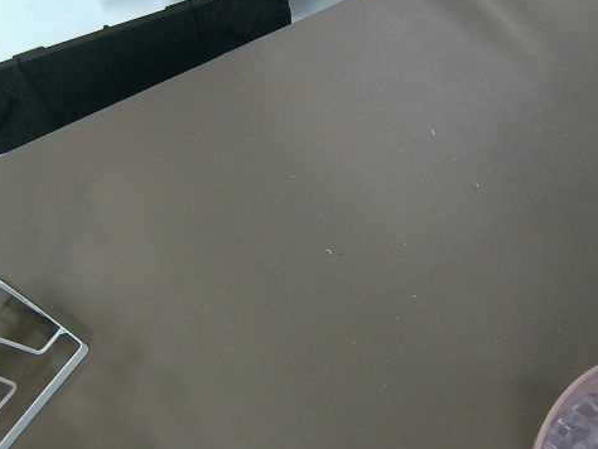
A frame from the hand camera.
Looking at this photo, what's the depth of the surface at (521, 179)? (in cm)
I'd estimate 55.4 centimetres.
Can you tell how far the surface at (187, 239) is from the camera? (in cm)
The camera is 54.5 centimetres from the surface at (187, 239).
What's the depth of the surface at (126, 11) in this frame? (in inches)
It's 32.2 inches away.
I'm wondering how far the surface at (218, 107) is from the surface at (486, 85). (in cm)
Around 27.7 centimetres.
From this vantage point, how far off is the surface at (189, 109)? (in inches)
Estimated at 24.1 inches.
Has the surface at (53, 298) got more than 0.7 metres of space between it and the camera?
No
